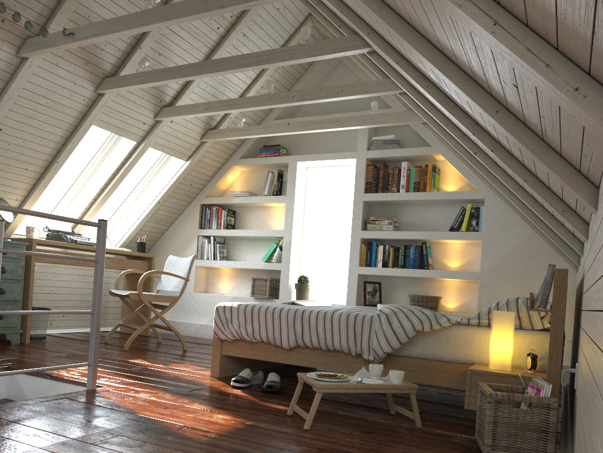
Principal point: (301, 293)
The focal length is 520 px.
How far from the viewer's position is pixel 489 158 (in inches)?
99.8

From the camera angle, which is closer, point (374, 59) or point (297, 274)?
point (374, 59)

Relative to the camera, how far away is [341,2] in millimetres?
2261

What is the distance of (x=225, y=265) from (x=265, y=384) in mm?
2729

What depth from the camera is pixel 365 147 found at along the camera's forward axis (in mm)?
4628

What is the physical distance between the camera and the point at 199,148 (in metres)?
4.87

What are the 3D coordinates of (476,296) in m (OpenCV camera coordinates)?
(1.47, 0.02, 4.36)

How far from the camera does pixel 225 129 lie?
184 inches

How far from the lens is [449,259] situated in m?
4.46

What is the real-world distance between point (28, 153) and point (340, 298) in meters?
2.84

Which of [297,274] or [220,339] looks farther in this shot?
[297,274]

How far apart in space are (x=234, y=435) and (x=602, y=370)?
4.64 feet

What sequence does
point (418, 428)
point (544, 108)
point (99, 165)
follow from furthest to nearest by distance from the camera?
point (99, 165) → point (418, 428) → point (544, 108)

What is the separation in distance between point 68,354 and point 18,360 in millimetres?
405

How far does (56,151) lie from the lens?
13.0 feet

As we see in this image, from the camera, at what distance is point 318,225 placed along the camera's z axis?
5.22 metres

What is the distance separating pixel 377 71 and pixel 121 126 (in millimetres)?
2064

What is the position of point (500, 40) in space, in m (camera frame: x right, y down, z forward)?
(0.31, -0.40, 0.81)

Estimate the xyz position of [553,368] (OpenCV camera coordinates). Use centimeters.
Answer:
(99, 29, 204)

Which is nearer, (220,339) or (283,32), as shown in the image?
(220,339)

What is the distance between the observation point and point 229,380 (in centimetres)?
302

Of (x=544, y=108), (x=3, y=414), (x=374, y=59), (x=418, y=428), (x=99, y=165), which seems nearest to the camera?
(x=544, y=108)

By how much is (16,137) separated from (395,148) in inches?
116
